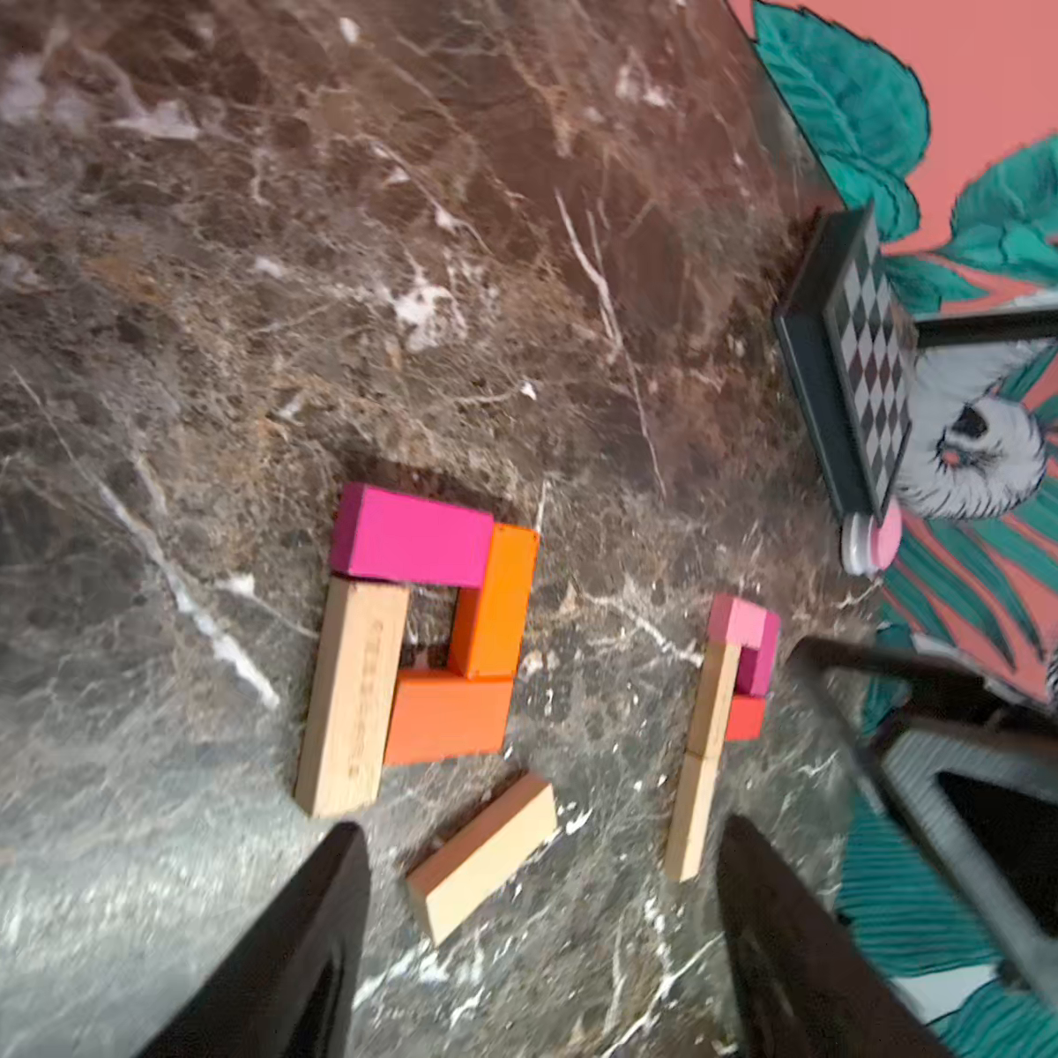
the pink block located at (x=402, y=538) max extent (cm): 6.1
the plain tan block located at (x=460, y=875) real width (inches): 1.2
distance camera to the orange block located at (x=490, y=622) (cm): 24.7
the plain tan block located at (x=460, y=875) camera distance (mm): 249
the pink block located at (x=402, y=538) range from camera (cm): 21.1
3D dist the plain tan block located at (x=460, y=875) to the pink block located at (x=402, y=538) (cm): 14.0
